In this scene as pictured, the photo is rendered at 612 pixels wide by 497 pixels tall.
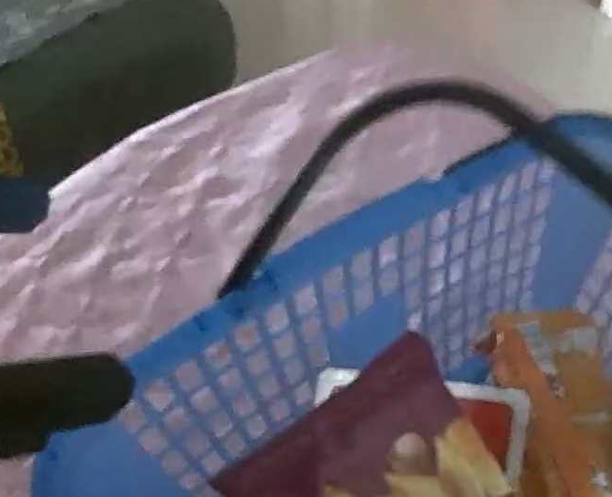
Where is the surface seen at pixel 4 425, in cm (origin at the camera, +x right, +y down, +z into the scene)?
(-5.9, 2.9, 9.5)

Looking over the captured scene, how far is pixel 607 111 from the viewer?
3.469ft

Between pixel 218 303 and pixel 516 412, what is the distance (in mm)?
121

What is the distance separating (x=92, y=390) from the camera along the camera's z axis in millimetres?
111

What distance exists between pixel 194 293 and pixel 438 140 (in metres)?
0.19

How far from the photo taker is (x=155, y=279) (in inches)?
13.27

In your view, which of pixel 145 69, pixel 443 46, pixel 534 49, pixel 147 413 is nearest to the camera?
pixel 147 413

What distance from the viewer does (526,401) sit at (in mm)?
205

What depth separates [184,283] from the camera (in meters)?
0.33

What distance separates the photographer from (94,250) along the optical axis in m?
0.36

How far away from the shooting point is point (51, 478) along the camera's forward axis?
138 mm

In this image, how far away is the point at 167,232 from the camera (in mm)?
360

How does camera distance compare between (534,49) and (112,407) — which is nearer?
(112,407)

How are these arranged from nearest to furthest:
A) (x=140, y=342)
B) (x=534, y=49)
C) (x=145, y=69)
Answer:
(x=140, y=342) → (x=145, y=69) → (x=534, y=49)

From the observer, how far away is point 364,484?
105 millimetres

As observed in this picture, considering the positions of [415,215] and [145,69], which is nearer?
[415,215]

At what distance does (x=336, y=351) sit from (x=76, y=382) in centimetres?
11.7

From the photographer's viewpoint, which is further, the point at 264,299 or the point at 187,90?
the point at 187,90

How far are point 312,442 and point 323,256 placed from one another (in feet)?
0.25

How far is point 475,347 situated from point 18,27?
27.23 inches

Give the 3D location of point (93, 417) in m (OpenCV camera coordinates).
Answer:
(-0.046, 0.033, 0.112)

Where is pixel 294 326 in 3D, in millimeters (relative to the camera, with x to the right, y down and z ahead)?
(-4, 25, 186)

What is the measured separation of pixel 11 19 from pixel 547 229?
29.08 inches
